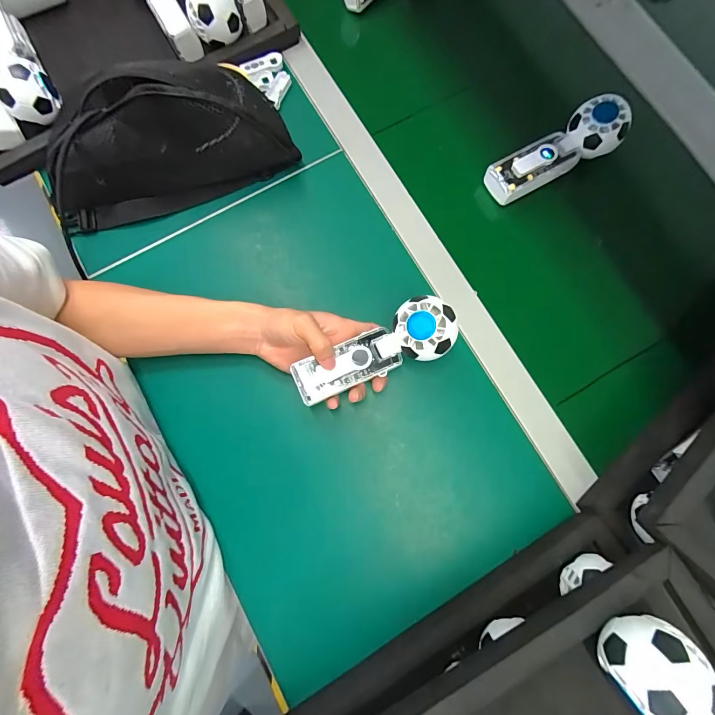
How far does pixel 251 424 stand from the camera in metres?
0.412

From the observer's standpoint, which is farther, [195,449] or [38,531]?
[195,449]

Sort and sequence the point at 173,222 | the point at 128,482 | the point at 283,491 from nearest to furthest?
the point at 128,482, the point at 283,491, the point at 173,222

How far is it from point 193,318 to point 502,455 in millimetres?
359

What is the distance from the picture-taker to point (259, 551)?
1.232 ft

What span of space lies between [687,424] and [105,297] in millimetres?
613

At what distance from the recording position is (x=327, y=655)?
1.182ft

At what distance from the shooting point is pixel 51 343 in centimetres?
26.7

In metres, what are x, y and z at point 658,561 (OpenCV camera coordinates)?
(0.236, 0.160, 0.282)

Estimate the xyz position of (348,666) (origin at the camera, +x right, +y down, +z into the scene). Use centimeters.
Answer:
(-0.9, 30.5, 35.5)

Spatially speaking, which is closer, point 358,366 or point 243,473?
point 358,366

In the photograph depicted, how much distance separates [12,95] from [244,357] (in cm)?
39.6

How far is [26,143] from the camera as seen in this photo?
446mm

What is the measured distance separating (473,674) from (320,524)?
181 millimetres

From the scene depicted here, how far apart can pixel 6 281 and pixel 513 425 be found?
479 millimetres

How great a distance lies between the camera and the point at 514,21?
0.967 meters

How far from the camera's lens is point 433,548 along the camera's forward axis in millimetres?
373

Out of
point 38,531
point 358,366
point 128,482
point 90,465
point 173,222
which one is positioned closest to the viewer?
point 38,531

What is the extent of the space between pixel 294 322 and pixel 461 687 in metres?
0.317

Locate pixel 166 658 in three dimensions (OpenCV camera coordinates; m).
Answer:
(-0.128, 0.202, 0.241)

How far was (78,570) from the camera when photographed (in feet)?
0.581

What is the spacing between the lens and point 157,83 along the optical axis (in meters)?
0.350

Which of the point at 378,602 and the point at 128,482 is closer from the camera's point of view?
the point at 128,482
